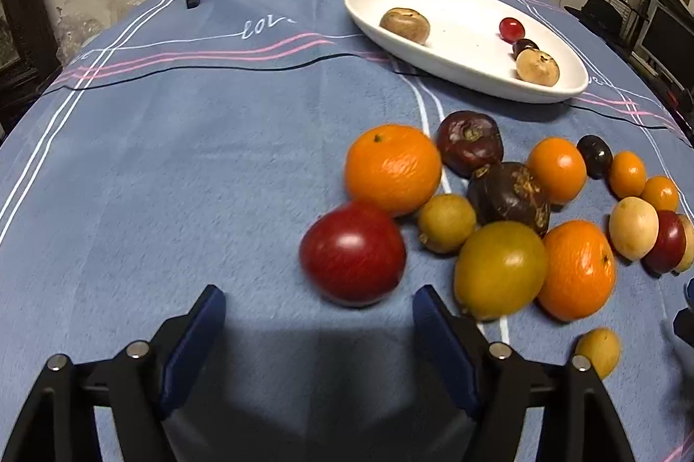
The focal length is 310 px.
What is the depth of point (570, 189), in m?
0.129
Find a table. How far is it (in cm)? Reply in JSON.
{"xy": [143, 170], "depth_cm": 16.6}
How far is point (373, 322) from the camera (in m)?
0.117
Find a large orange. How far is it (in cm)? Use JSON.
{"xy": [392, 170], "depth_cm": 12.2}
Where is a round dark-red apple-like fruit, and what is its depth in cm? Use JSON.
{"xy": [352, 254], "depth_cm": 9.9}
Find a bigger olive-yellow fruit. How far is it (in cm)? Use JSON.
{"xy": [500, 271], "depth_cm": 9.6}
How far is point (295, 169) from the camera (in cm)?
16.2
